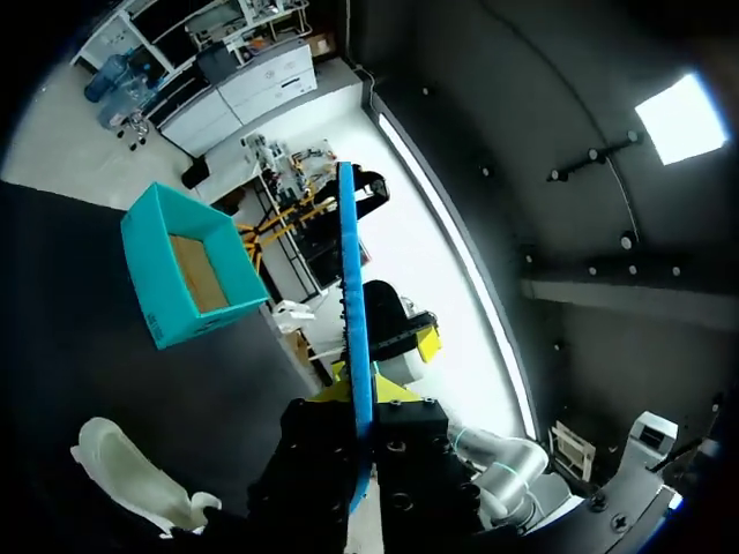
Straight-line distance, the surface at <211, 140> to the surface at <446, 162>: 10.2 feet.
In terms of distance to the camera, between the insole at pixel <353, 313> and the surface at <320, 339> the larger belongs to the surface at <320, 339>.
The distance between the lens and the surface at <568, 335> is 8.2 feet.
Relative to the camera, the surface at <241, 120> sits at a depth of 7.5 feet.
